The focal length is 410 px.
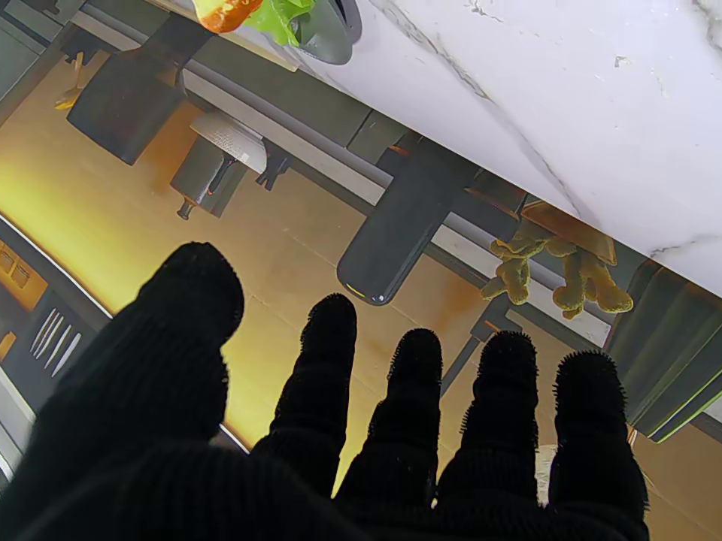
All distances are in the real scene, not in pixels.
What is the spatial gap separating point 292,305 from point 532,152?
35.4cm

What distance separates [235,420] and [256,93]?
0.474 metres

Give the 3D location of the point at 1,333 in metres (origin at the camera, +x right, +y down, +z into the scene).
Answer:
(-0.612, 0.109, 0.728)

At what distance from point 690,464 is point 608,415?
1.343 feet

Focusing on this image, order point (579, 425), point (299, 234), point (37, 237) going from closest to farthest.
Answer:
point (579, 425) < point (299, 234) < point (37, 237)

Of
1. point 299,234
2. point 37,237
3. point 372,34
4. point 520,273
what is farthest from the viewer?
point 37,237

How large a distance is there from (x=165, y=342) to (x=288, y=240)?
52.0 cm

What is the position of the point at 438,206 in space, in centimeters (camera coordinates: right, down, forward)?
(9.8, -8.0, 51.2)

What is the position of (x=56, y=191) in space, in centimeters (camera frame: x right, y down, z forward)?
(-51.8, -13.4, 73.3)

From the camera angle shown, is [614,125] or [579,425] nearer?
[579,425]

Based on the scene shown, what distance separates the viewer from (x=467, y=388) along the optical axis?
0.470 meters

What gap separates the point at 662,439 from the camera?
1.277 ft

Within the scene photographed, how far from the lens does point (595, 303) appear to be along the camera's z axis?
0.429 meters

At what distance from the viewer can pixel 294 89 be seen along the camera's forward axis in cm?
60.9

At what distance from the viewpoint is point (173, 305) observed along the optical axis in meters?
0.073

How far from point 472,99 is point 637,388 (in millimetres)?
334

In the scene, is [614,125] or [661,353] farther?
[661,353]

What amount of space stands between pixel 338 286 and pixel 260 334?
0.431 ft

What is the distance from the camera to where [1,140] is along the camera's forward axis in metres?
0.800

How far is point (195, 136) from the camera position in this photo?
0.655m

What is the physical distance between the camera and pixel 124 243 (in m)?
0.670

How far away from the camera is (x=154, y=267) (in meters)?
0.645

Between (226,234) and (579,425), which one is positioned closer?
(579,425)
